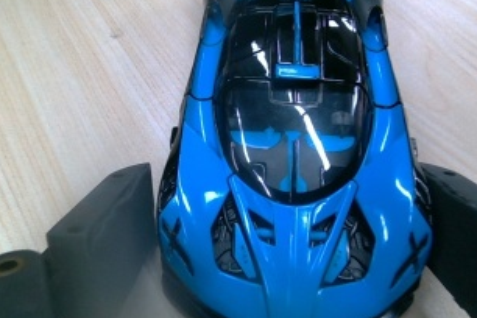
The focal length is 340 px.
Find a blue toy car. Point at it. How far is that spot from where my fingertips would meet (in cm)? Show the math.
Where the fingertips would meet: at (274, 182), depth ≈ 11.2 cm
Blue toy car: at (295, 229), depth ≈ 8.1 cm
Forward = object depth − fingertip depth = 8.1 − 11.2 = -3.1 cm
Right of the fingertips ≈ 0.3 cm
Down from the fingertips ≈ 0.9 cm
Distance = √(forward² + right² + down²) = √((-3.1)² + 0.3² + 0.9²) = 3.2 cm
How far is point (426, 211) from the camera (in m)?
0.071
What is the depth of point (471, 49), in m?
0.141
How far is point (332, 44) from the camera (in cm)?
8.4
